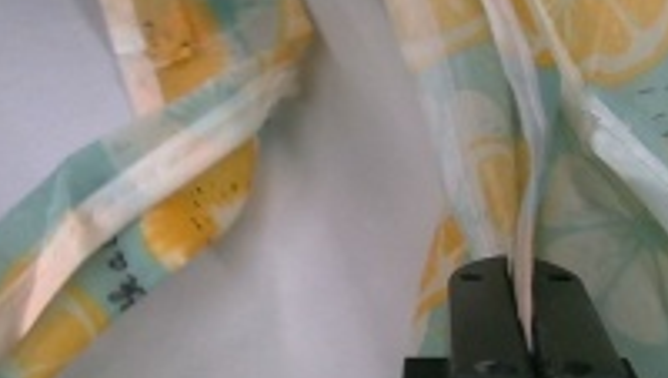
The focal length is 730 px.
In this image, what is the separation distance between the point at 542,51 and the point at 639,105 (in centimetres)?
2.3

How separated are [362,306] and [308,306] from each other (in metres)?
0.011

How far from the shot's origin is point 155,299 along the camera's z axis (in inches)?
5.98

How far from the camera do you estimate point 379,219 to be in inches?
6.17

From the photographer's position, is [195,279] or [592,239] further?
[195,279]

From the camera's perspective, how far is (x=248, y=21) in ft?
0.607

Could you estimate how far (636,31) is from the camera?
0.128 m

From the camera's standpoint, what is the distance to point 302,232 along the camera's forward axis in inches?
6.18

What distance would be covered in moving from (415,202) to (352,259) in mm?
19

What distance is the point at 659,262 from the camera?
0.352 ft

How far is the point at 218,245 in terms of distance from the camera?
158mm

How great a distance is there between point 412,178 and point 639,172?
0.075 metres

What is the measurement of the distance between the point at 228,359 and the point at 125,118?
0.066 meters

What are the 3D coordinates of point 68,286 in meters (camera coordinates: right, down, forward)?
(-0.043, 0.016, 0.124)

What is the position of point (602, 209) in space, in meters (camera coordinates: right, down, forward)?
(0.044, 0.003, 0.114)

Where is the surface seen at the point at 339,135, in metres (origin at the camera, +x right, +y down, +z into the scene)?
(0.002, -0.012, 0.170)

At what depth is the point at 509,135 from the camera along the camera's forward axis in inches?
4.01

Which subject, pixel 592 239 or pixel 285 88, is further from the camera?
pixel 285 88

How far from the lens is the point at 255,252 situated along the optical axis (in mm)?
156

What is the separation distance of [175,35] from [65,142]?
3.5 cm
